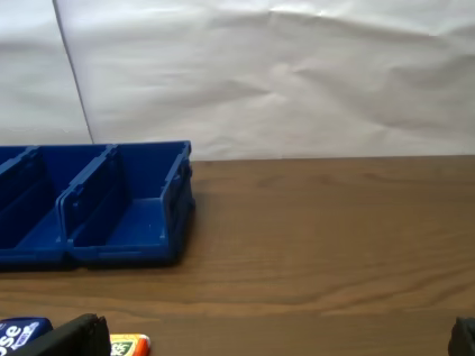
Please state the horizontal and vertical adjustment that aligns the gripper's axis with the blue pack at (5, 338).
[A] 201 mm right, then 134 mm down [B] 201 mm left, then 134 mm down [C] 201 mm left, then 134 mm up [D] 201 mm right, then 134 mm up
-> B
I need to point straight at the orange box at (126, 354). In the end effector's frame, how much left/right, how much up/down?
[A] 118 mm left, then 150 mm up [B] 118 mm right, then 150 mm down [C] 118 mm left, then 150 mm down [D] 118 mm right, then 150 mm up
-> C
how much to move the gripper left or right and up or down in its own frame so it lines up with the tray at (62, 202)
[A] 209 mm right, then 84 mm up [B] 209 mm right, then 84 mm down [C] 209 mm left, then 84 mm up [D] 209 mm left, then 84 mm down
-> D
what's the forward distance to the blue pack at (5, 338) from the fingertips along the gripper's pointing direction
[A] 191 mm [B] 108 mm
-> B
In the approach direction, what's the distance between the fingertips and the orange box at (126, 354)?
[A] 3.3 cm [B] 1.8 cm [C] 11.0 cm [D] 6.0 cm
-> C
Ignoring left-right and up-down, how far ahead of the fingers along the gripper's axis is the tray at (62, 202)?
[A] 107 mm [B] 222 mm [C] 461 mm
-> B
